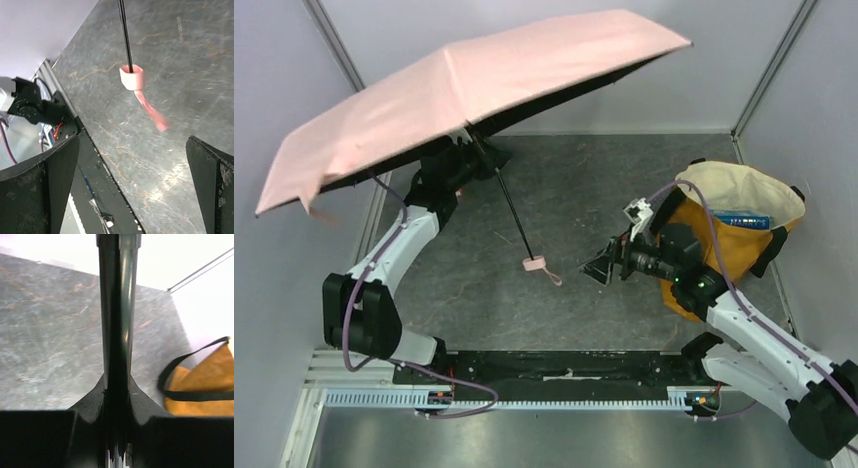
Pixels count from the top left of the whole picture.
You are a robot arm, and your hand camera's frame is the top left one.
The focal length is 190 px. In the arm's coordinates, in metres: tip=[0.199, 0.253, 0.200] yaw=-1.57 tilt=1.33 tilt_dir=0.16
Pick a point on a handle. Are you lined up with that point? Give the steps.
Handle: at (132, 77)
Going straight down, the gripper lands at: (200, 167)
Offset right in the image ≈ -0.036 m
Offset up in the image ≈ 0.105 m
Image right, in the arm's axes = (cos(yaw), sin(yaw)) = (cos(-1.57), sin(-1.57)) = (0.001, -1.000)
Image up, in the arm's axes = (-sin(yaw), cos(yaw)) = (1.000, 0.001)
Move = offset right * image right + offset up * image up = -0.036 * (0.001, -1.000) + 0.105 * (1.000, 0.001) = (0.105, 0.036) m
New position = tip + move = (0.199, 0.253) + (0.105, 0.036) = (0.304, 0.289) m
Length of the move = sqrt(0.105^2 + 0.036^2) = 0.111 m
Lined up (within 0.02 m)? 0.111 >= 0.02, so no
